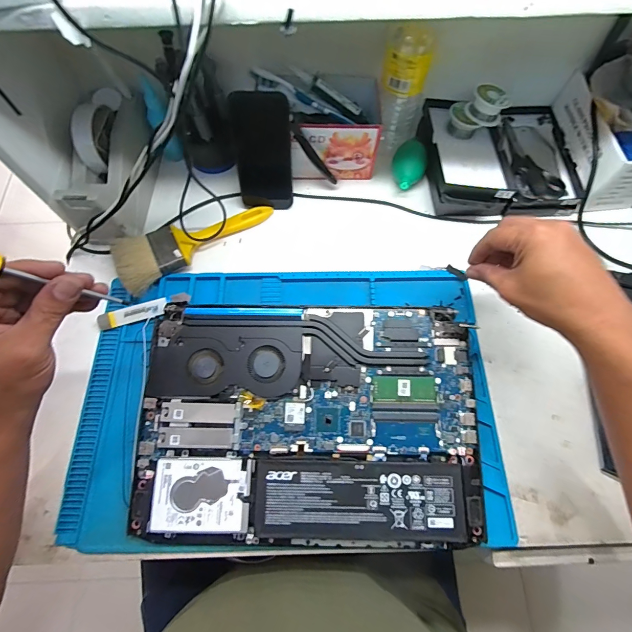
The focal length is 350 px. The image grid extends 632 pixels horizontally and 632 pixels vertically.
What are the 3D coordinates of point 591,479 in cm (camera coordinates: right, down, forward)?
(30.4, 18.0, 38.7)

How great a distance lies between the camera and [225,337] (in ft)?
1.31

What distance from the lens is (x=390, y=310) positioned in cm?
40.7

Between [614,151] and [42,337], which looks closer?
[42,337]

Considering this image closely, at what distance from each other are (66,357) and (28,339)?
0.20m

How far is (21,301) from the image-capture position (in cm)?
29.5

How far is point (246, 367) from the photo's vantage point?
0.39m

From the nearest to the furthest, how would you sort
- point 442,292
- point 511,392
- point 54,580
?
point 511,392
point 442,292
point 54,580

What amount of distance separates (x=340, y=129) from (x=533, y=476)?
475 mm

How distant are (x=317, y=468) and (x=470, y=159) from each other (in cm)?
46.5

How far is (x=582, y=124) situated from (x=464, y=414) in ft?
1.46

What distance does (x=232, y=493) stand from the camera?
0.36 meters

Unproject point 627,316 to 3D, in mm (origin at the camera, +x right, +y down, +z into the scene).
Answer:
(246, 1, 277)

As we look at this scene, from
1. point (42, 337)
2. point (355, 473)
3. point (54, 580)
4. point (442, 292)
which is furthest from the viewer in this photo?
point (54, 580)

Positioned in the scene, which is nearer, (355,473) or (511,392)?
(355,473)

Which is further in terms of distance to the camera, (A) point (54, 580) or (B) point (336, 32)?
(A) point (54, 580)

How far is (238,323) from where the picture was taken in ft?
1.33

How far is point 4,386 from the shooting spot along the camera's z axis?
271 mm

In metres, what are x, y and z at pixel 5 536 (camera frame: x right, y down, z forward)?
(-0.272, 0.193, 0.308)

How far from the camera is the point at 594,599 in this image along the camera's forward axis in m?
0.88

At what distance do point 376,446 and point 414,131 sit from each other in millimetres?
476

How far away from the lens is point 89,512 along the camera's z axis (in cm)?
37.9

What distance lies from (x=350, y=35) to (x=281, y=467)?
53.2cm
